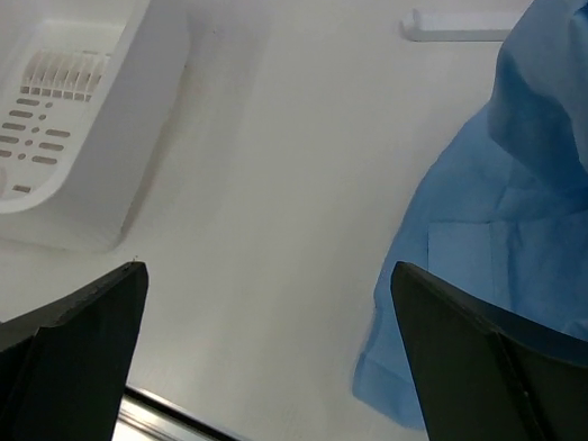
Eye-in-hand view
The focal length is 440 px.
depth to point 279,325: 42.0 cm
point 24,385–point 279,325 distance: 35.2 cm
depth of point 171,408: 39.2 cm
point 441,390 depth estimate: 11.2 cm
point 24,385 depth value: 7.6 cm
